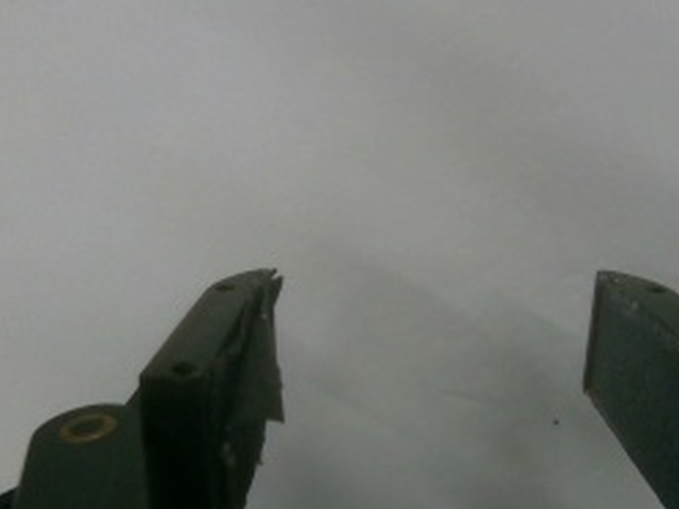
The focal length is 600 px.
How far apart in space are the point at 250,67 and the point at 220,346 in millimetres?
82

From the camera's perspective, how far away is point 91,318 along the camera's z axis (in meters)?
0.128

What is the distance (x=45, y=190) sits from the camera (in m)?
0.133

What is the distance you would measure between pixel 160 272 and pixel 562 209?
0.086 meters

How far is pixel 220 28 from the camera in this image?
136 mm

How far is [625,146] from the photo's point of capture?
0.124m

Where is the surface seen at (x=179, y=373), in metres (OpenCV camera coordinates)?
(-0.018, 0.013, 0.067)

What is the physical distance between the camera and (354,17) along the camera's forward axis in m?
0.134

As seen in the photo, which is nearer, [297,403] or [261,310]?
[261,310]

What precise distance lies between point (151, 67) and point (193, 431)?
9.7 cm

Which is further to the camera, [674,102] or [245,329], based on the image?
[674,102]

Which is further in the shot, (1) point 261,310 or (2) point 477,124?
(2) point 477,124

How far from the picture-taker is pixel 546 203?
4.86 inches

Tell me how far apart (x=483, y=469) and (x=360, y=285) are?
0.146 ft

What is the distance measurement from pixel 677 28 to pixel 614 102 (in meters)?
0.023

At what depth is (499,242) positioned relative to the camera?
4.84 inches

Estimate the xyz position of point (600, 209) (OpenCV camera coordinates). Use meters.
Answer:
(0.055, -0.009, 0.122)

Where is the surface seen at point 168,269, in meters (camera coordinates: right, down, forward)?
(-0.036, 0.003, 0.128)

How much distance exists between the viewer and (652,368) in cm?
7.7

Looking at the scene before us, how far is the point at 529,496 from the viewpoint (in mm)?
114

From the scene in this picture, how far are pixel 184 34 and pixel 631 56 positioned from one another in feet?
0.325
